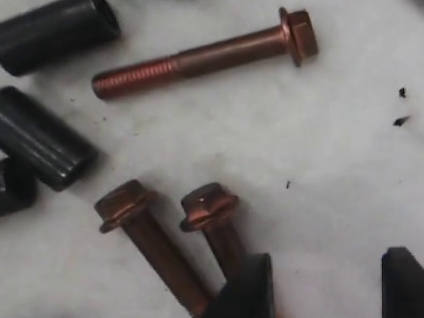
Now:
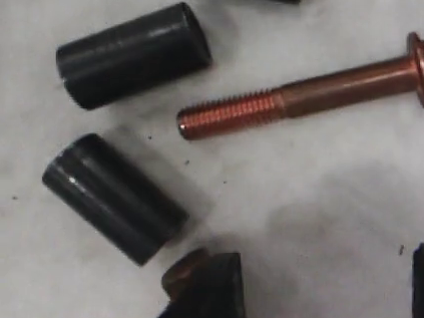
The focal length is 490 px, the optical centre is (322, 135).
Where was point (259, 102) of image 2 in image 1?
[159, 66]
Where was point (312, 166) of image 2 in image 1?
[209, 118]
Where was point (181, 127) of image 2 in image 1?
[95, 89]
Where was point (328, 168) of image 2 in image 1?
[223, 119]
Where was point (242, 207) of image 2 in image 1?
[153, 154]
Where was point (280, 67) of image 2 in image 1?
[177, 38]
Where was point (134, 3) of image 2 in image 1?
out of view
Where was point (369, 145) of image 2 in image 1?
[255, 100]
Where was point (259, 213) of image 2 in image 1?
[167, 158]
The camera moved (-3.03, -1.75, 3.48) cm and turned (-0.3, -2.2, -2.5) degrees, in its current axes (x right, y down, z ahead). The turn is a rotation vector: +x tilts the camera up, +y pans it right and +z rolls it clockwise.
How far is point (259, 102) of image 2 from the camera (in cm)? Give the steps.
Same point in image 1: (159, 66)
Lens distortion: small
Without the rotation = (159, 66) rotated by (0.3, 2.2, 2.5) degrees = (183, 58)
Disparity in x = 183 - 259 = -76 px
Pixels from centre = 183 - 322 = -139 px
Depth = (focal length * move right - pixels from centre * move ahead) / disparity = (490 * (-3.03) - (-139) * 3.48) / (-76) = (-1484.7 - (-483.72)) / (-76) = -1000.98 / (-76) = 13.2 cm
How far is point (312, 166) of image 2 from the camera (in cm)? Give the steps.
Same point in image 1: (209, 118)
Lens distortion: small
Without the rotation = (209, 118) rotated by (0.3, 2.2, 2.5) degrees = (230, 111)
Disparity in x = 230 - 312 = -82 px
Pixels from centre = 230 - 322 = -92 px
Depth = (focal length * move right - pixels from centre * move ahead) / disparity = (490 * (-3.03) - (-92) * 3.48) / (-82) = (-1484.7 - (-320.16)) / (-82) = -1164.54 / (-82) = 14.2 cm
